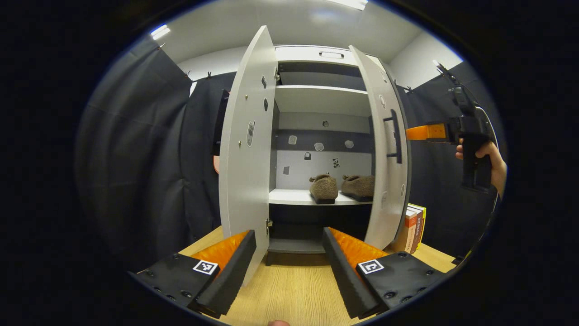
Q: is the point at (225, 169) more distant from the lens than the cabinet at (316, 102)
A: No.
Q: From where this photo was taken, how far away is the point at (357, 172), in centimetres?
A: Maybe 70.2 cm.
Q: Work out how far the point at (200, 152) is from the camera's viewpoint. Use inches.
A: Approximately 36.3 in.
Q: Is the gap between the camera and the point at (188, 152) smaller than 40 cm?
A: No.
